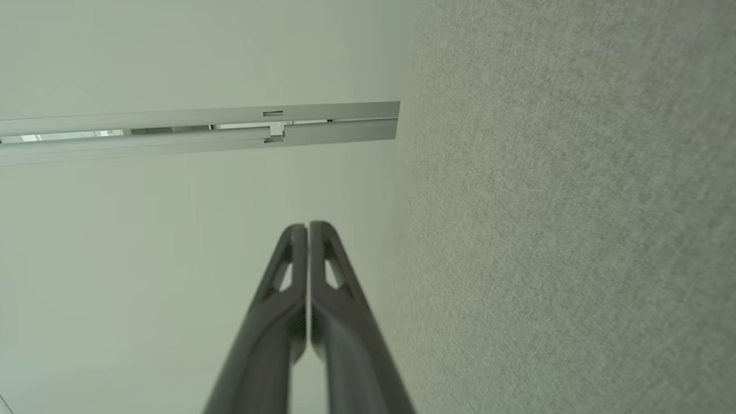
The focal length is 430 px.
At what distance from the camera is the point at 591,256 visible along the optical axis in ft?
0.594

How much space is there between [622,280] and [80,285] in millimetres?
995

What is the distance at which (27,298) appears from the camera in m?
0.837

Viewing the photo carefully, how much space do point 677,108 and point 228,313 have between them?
96.3 centimetres

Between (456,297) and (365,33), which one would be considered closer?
(456,297)

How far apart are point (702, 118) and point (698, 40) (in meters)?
0.022

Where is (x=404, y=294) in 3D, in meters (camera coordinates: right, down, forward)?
(0.033, 0.080, 0.403)

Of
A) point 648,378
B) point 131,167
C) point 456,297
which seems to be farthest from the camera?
point 131,167

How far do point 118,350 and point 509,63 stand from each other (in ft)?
3.596

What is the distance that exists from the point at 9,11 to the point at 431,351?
2.423 feet

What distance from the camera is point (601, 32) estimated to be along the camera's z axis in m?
0.169

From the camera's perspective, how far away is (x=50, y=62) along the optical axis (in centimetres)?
59.9

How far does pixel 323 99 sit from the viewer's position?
2.417 feet

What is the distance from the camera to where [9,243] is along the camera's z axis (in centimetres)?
75.6

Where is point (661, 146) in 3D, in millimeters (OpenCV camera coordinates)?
(92, -19, 150)

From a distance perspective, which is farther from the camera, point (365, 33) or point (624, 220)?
point (365, 33)

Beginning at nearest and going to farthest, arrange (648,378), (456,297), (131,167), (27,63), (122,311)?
(648,378) → (456,297) → (27,63) → (131,167) → (122,311)

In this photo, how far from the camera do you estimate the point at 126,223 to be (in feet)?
2.587

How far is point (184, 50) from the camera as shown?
64.0cm

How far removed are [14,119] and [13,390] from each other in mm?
806

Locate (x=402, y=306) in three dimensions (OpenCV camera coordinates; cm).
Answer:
(3.2, 9.3, 41.0)

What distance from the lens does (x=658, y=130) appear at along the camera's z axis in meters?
0.150
